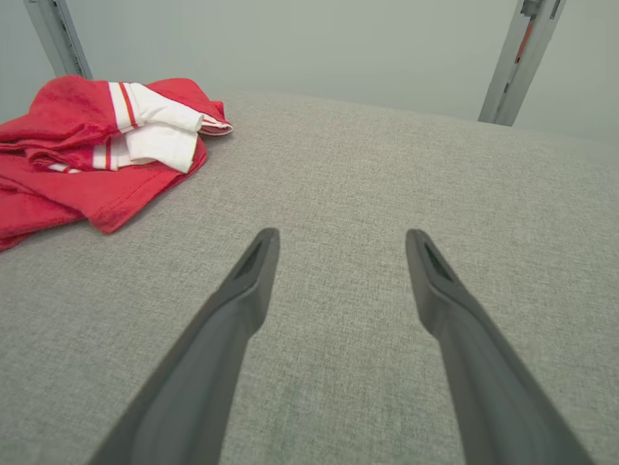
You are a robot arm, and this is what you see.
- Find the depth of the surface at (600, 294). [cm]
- 18.1 centimetres
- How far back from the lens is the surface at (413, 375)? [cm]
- 15.7 centimetres
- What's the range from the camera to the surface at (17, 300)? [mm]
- 193 millimetres
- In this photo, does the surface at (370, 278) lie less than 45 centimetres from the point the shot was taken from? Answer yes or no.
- yes
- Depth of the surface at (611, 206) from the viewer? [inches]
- 9.4 inches
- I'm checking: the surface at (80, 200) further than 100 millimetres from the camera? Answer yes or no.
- yes
